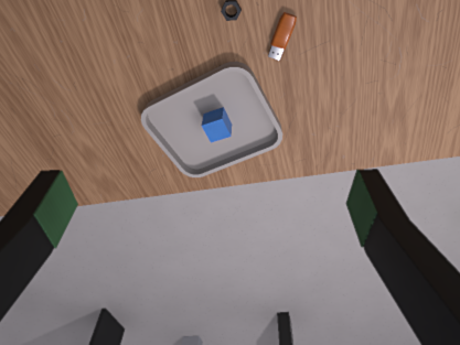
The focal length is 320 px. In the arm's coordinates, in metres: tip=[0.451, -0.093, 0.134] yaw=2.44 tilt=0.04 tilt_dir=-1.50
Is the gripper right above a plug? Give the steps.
Plug: at (281, 35)
Where the gripper would land: (232, 19)
Gap right in the picture ≈ 0.046 m
Gap up in the picture ≈ -0.013 m
Picture right, in the arm's axes = (cos(yaw), sin(yaw)) = (cos(2.44), sin(2.44)) = (-0.764, 0.645)
Picture up, in the arm's axes = (-sin(yaw), cos(yaw)) = (-0.645, -0.764)
Move = gap right * picture right + gap up * picture up = 0.046 * (-0.764, 0.645) + (-0.013) * (-0.645, -0.764) = (-0.027, 0.040) m
Target = tip + move = (0.451, -0.093) + (-0.027, 0.040) = (0.424, -0.053) m
Length of the move = sqrt((-0.027)^2 + 0.040^2) = 0.048 m
Lined up (within 0.02 m)? 0.048 >= 0.02, so no
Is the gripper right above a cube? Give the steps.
Cube: at (216, 125)
Where the gripper would land: (232, 19)
Gap right in the picture ≈ -0.017 m
Gap up in the picture ≈ -0.101 m
Picture right, in the arm's axes = (cos(yaw), sin(yaw)) = (cos(2.44), sin(2.44)) = (-0.764, 0.645)
Picture up, in the arm's axes = (-sin(yaw), cos(yaw)) = (-0.645, -0.764)
Move = gap right * picture right + gap up * picture up = -0.017 * (-0.764, 0.645) + (-0.101) * (-0.645, -0.764) = (0.078, 0.066) m
Target = tip + move = (0.451, -0.093) + (0.078, 0.066) = (0.529, -0.027) m
Length of the move = sqrt(0.078^2 + 0.066^2) = 0.102 m
Lined up (within 0.02 m)? 0.102 >= 0.02, so no
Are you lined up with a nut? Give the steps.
Nut: at (226, 14)
Where the gripper would land: (232, 19)
Gap right in the picture ≈ -0.005 m
Gap up in the picture ≈ 0.005 m
Picture right, in the arm's axes = (cos(yaw), sin(yaw)) = (cos(2.44), sin(2.44)) = (-0.764, 0.645)
Picture up, in the arm's axes = (-sin(yaw), cos(yaw)) = (-0.645, -0.764)
Move = gap right * picture right + gap up * picture up = -0.005 * (-0.764, 0.645) + 0.005 * (-0.645, -0.764) = (0.001, -0.007) m
Target = tip + move = (0.451, -0.093) + (0.001, -0.007) = (0.452, -0.100) m
Length of the move = sqrt(0.001^2 + (-0.007)^2) = 0.007 m
Lined up (within 0.02 m)? 0.007 < 0.02, so yes
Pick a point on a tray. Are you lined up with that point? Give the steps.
Tray: at (205, 96)
Where the gripper would land: (232, 19)
Gap right in the picture ≈ -0.029 m
Gap up in the picture ≈ -0.080 m
Picture right, in the arm's axes = (cos(yaw), sin(yaw)) = (cos(2.44), sin(2.44)) = (-0.764, 0.645)
Picture up, in the arm's axes = (-sin(yaw), cos(yaw)) = (-0.645, -0.764)
Move = gap right * picture right + gap up * picture up = -0.029 * (-0.764, 0.645) + (-0.080) * (-0.645, -0.764) = (0.074, 0.042) m
Target = tip + move = (0.451, -0.093) + (0.074, 0.042) = (0.525, -0.051) m
Length of the move = sqrt(0.074^2 + 0.042^2) = 0.085 m
Lined up (within 0.02 m)? 0.085 >= 0.02, so no
